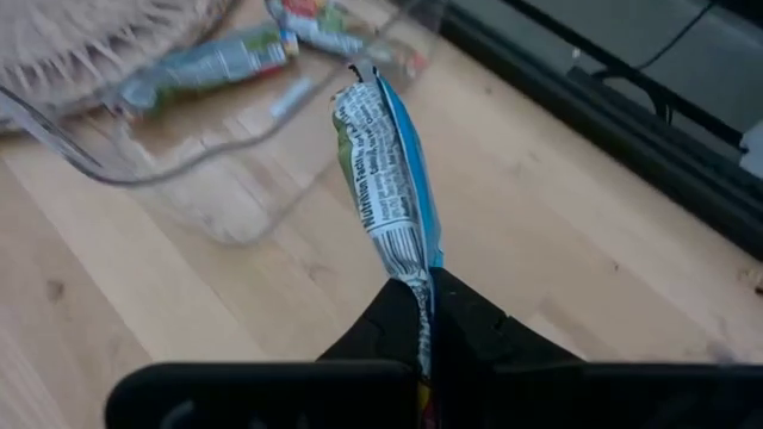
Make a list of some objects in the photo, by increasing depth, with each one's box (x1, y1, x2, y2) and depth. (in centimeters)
- clear plastic container: [55, 0, 446, 244]; 26.7 cm
- woven placemat: [0, 0, 236, 117]; 30.0 cm

